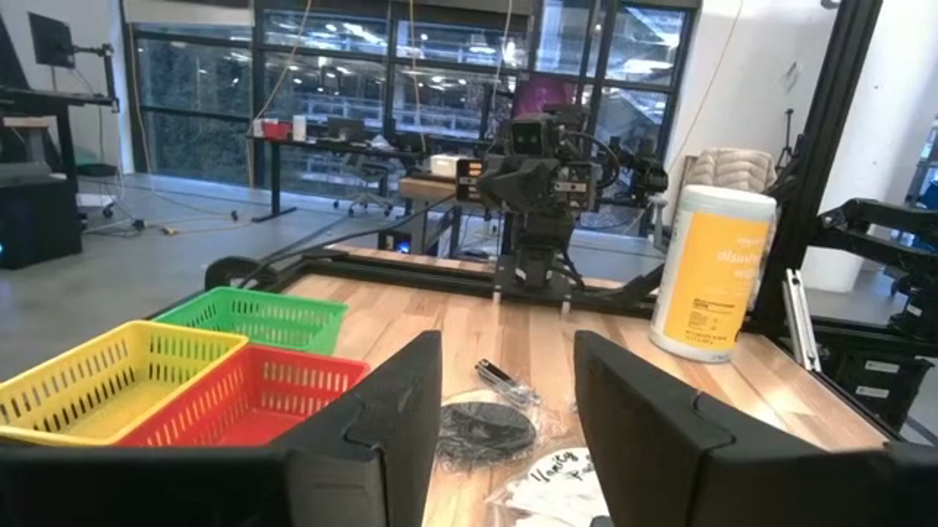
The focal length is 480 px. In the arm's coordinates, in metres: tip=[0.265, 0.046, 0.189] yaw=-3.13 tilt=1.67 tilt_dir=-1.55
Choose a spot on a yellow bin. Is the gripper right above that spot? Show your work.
Yellow bin: pixel (74, 403)
Spot straight below the gripper: below the picture
Offset right in the picture ~ -0.297 m
Offset up in the picture ~ 0.219 m
Picture right, in the arm's axes = (cos(yaw), sin(yaw)) = (cos(-3.13), sin(-3.13)) = (-1.000, -0.012)
Picture up, in the arm's axes = (-sin(yaw), cos(yaw)) = (0.012, -1.000)
Move = offset right * picture right + offset up * picture up = -0.297 * (-1.000, -0.012) + 0.219 * (0.012, -1.000) = (0.300, -0.215) m
New position = tip + move = (0.265, 0.046) + (0.300, -0.215) = (0.565, -0.169) m
Length of the move = sqrt(0.300**2 + (-0.215)**2) = 0.369 m
Lined up (within 0.02 m)? 0.369 >= 0.02, so no
